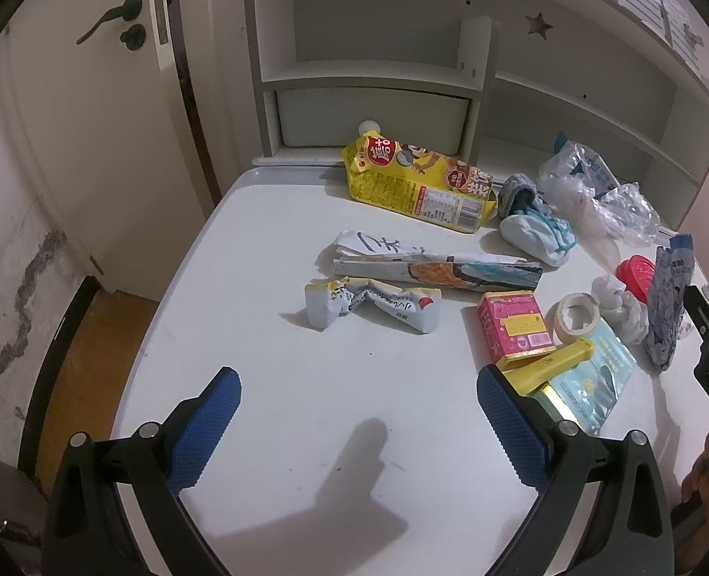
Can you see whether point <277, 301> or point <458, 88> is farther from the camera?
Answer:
Point <458, 88>
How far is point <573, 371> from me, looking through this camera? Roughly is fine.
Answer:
148 millimeters
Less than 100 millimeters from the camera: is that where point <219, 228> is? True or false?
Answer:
False
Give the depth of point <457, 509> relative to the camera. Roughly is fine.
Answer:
114 millimeters
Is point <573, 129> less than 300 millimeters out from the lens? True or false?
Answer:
False
